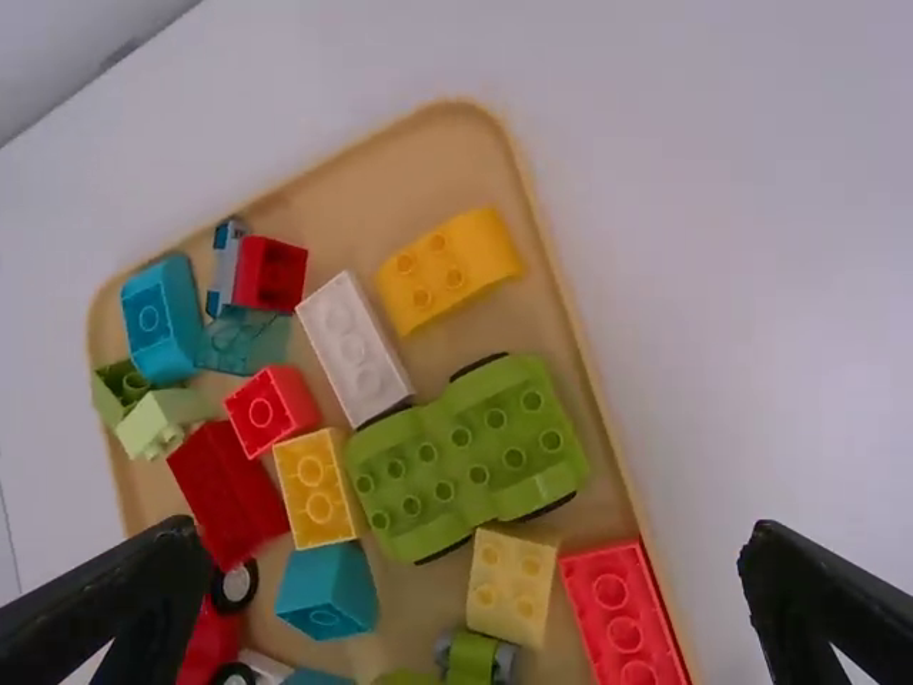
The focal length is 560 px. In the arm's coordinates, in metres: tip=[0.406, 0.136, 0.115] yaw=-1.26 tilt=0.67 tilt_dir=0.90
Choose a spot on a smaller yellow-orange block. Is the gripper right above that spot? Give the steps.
Smaller yellow-orange block: pixel (317, 490)
Spot straight below the gripper: (612, 463)
Offset right in the picture: about -0.122 m
Offset up in the picture: about -0.013 m
Picture right, in the arm's axes = (cos(yaw), sin(yaw)) = (cos(-1.26), sin(-1.26)) = (0.306, -0.952)
Picture up, in the arm's axes = (-sin(yaw), cos(yaw)) = (0.952, 0.306)
Move = offset right * picture right + offset up * picture up = -0.122 * (0.306, -0.952) + (-0.013) * (0.952, 0.306) = (-0.050, 0.112) m
New position = tip + move = (0.406, 0.136) + (-0.050, 0.112) = (0.356, 0.248) m
Length of the move = sqrt((-0.050)^2 + 0.112^2) = 0.123 m
Lined up (within 0.02 m)? 0.123 >= 0.02, so no
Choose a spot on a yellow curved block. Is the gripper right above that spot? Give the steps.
Yellow curved block: pixel (445, 270)
Spot straight below the gripper: (612, 463)
Offset right in the picture: about -0.058 m
Offset up in the picture: about 0.077 m
Picture right, in the arm's axes = (cos(yaw), sin(yaw)) = (cos(-1.26), sin(-1.26)) = (0.306, -0.952)
Picture up, in the arm's axes = (-sin(yaw), cos(yaw)) = (0.952, 0.306)
Move = offset right * picture right + offset up * picture up = -0.058 * (0.306, -0.952) + 0.077 * (0.952, 0.306) = (0.056, 0.079) m
New position = tip + move = (0.406, 0.136) + (0.056, 0.079) = (0.462, 0.215) m
Length of the move = sqrt(0.056^2 + 0.079^2) = 0.097 m
Lined up (within 0.02 m)? 0.097 >= 0.02, so no
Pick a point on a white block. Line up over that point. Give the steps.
White block: pixel (354, 347)
Spot straight below the gripper: (612, 463)
Offset right in the picture: about -0.107 m
Offset up in the picture: about 0.049 m
Picture right, in the arm's axes = (cos(yaw), sin(yaw)) = (cos(-1.26), sin(-1.26)) = (0.306, -0.952)
Picture up, in the arm's axes = (-sin(yaw), cos(yaw)) = (0.952, 0.306)
Move = offset right * picture right + offset up * picture up = -0.107 * (0.306, -0.952) + 0.049 * (0.952, 0.306) = (0.014, 0.117) m
New position = tip + move = (0.406, 0.136) + (0.014, 0.117) = (0.420, 0.253) m
Length of the move = sqrt(0.014^2 + 0.117^2) = 0.118 m
Lined up to begin with (within 0.02 m)? 0.118 >= 0.02, so no
